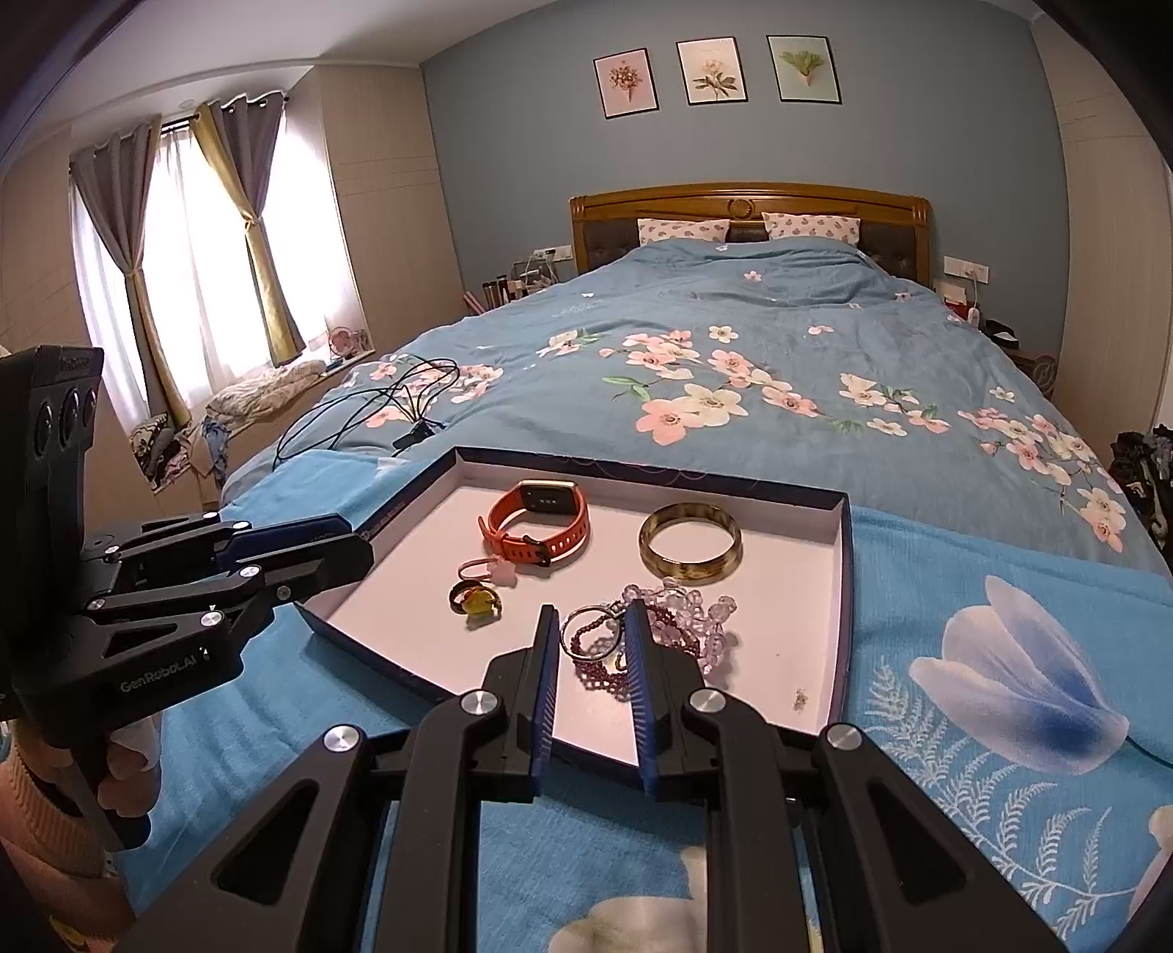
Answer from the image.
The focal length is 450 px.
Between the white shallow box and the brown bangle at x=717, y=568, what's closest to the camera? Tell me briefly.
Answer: Going with the white shallow box.
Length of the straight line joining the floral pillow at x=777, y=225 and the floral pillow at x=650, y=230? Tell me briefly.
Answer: Close to 0.600 m.
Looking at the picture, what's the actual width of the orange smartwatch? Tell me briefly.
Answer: It's about 0.069 m across.
